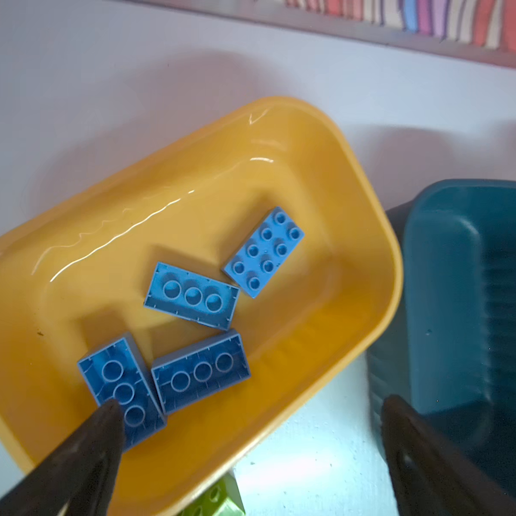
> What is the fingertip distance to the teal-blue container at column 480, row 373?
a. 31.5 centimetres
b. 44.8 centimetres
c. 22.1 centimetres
a.
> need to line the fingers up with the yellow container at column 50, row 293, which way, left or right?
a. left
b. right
a.
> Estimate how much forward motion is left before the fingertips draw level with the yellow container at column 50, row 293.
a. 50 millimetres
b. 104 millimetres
b.
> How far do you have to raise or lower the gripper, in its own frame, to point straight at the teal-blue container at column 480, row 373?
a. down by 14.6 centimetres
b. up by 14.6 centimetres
a.
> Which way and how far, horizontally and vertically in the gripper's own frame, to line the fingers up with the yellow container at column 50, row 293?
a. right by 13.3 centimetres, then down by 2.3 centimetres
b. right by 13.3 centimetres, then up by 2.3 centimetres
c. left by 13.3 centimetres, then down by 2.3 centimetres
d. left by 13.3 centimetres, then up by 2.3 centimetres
c.
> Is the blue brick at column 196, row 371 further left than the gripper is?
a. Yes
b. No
a.
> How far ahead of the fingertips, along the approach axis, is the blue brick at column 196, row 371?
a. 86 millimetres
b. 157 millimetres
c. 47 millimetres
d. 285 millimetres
a.
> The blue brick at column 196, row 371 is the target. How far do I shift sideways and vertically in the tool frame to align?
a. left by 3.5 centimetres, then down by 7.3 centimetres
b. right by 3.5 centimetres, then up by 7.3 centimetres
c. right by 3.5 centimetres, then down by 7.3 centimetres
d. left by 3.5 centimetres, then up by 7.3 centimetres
a.
